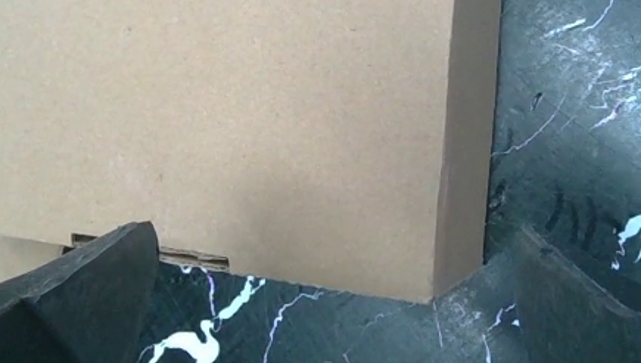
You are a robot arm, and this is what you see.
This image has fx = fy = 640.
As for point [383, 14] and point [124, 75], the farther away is point [124, 75].
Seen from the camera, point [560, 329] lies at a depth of 4.4 inches.
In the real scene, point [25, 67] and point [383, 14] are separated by 5.0 inches, point to point.
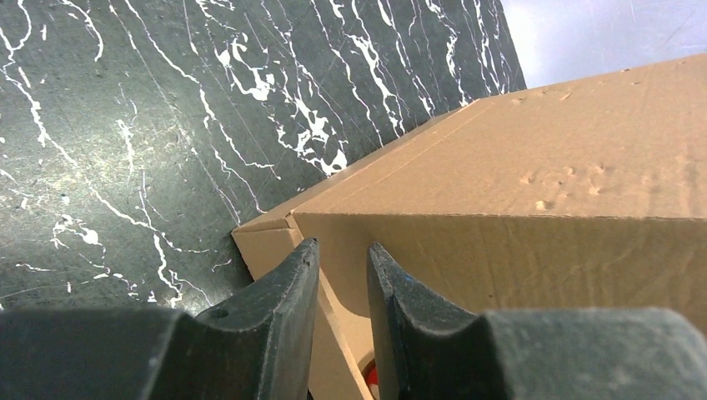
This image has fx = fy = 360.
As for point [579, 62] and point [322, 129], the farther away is point [579, 62].
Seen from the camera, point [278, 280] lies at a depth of 3.8 inches.
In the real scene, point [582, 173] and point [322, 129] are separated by 7.6 inches, point to point.
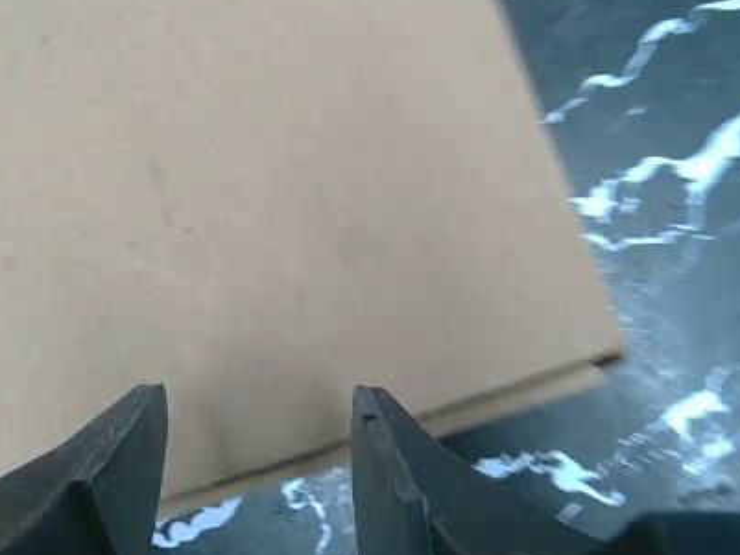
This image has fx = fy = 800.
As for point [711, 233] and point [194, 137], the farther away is point [711, 233].
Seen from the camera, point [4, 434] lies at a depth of 7.0 inches.
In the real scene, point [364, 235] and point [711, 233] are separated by 4.4 inches, point to point.
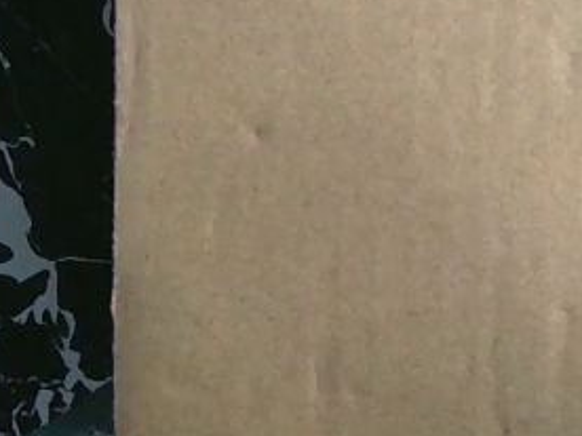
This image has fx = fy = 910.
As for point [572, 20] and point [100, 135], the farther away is point [100, 135].
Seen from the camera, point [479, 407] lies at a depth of 3.8 inches.
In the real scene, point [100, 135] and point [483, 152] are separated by 5.4 inches, point to point.
